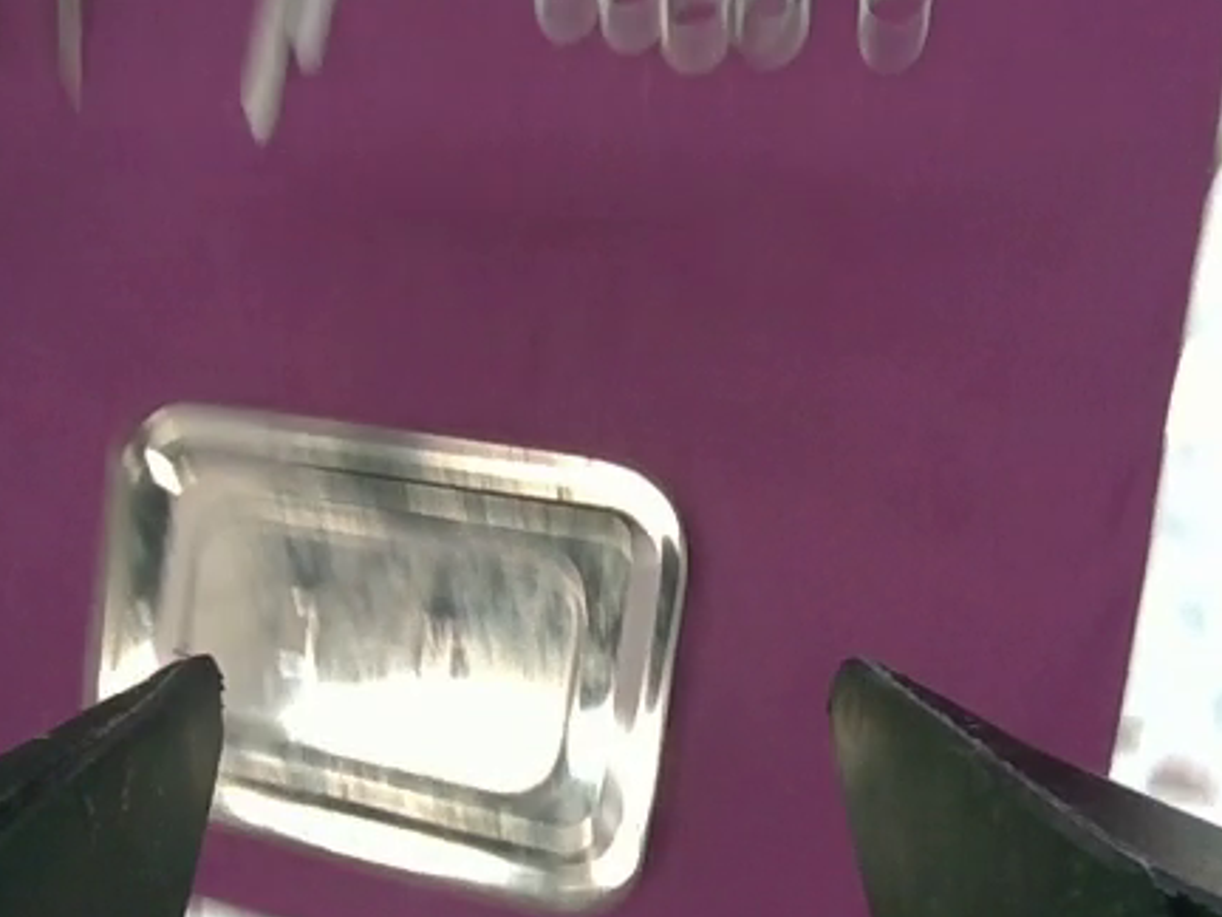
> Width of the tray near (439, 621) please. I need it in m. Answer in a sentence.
Side to side, the width of the tray near (439, 621) is about 0.169 m.
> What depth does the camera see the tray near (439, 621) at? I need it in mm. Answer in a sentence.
From the lens, the tray near (439, 621) is about 429 mm away.
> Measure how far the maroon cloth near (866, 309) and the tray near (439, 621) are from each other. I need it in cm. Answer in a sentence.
As the crow flies, the maroon cloth near (866, 309) to the tray near (439, 621) is 19.2 cm.
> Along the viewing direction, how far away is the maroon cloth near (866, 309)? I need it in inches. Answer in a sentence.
Seen from the camera, the maroon cloth near (866, 309) lies at a depth of 14.8 in.
